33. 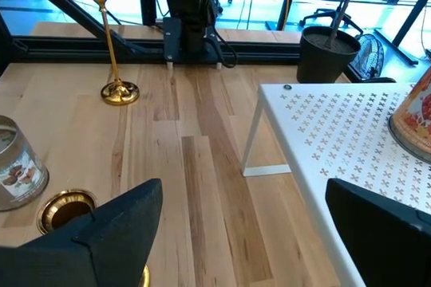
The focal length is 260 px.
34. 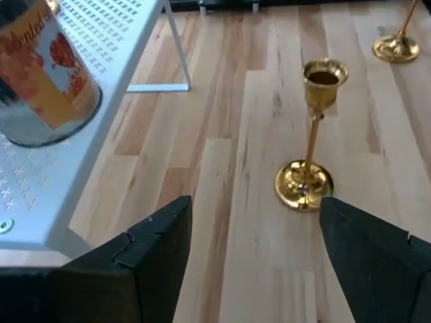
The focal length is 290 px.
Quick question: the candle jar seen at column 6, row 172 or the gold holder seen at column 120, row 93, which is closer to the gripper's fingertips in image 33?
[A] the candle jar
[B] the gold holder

A

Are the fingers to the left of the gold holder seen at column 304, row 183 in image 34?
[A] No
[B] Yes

B

